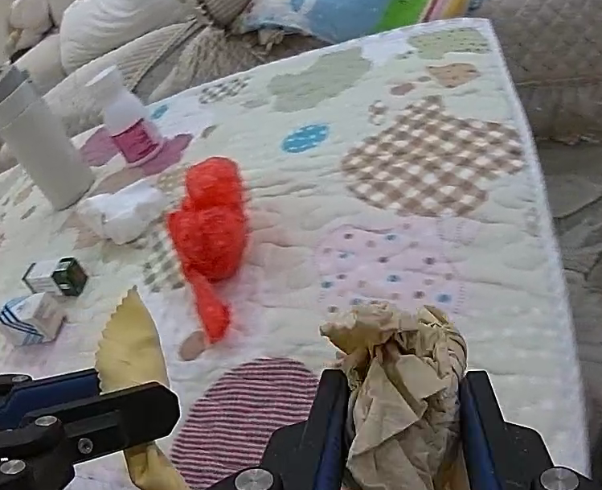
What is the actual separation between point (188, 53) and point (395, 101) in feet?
3.155

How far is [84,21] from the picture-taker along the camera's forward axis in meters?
1.759

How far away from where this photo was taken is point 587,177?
905 mm

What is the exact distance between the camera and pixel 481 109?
35.1cm

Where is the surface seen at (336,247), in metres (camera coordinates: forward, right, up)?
(0.305, 0.022, -0.002)

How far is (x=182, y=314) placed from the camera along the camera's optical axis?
319mm

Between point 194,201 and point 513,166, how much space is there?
0.208m

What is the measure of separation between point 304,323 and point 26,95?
1.347ft

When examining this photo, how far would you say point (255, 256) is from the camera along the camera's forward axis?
0.331 meters

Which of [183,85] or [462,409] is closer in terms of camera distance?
[462,409]

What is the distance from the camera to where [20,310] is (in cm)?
36.2

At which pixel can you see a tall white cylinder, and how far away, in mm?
[42, 146], 492 mm

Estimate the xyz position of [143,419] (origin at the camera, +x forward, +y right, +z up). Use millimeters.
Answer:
(148, -52, -55)

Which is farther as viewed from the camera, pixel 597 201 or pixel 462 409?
pixel 597 201

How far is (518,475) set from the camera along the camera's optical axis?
74 millimetres

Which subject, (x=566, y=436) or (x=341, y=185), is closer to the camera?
(x=566, y=436)

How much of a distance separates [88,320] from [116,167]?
246 mm

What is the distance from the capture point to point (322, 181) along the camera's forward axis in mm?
358
